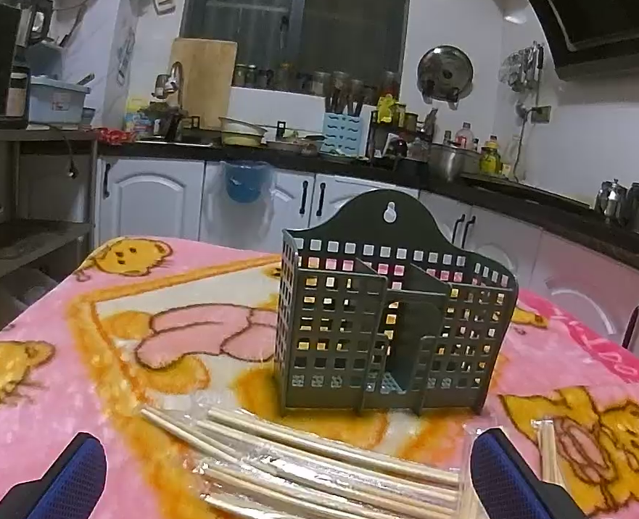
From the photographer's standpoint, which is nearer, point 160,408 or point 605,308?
point 160,408

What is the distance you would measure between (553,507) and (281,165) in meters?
1.625

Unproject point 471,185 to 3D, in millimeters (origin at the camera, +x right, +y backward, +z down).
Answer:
(497, -1404, -252)

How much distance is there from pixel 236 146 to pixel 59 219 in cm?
75.5

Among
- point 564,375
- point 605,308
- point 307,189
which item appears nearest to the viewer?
point 564,375

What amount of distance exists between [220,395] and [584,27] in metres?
1.712

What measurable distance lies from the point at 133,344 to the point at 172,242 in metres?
0.403

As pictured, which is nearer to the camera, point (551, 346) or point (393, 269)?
point (393, 269)

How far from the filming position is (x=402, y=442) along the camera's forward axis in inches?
11.43

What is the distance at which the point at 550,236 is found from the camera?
2.903ft

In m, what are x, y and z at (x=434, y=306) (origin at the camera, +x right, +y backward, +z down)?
(0.084, -0.315, 0.033)

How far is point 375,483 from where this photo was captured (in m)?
0.239

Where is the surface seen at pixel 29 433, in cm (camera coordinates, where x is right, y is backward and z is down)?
(-18.4, -22.5, 10.7)

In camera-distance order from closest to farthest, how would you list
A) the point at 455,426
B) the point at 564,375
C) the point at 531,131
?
the point at 455,426
the point at 564,375
the point at 531,131

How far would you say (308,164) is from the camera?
1.646m

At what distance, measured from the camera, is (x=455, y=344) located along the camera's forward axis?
33.0cm

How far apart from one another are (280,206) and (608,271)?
1.203 metres

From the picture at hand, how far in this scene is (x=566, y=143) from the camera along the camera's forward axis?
1.600 m

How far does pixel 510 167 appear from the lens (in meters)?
1.843

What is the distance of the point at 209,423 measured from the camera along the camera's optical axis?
0.892ft

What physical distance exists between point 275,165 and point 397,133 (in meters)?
0.764

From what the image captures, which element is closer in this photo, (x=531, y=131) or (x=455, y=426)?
(x=455, y=426)

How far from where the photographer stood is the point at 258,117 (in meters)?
2.091
